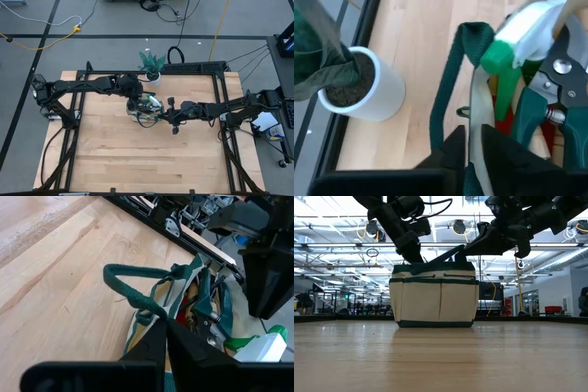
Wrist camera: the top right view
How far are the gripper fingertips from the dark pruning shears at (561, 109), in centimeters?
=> approx. 6.4 centimetres
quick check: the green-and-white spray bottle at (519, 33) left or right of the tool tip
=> right
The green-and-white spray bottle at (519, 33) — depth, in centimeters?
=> approx. 9.2 centimetres
